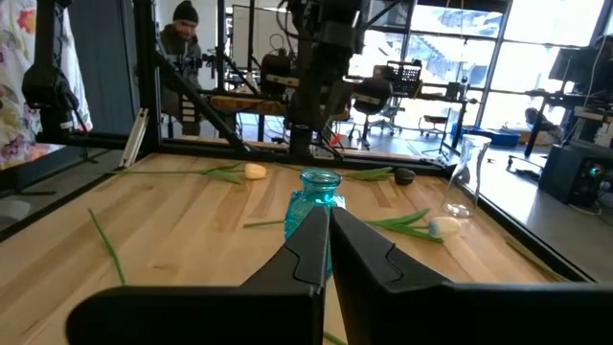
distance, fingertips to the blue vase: 9 in
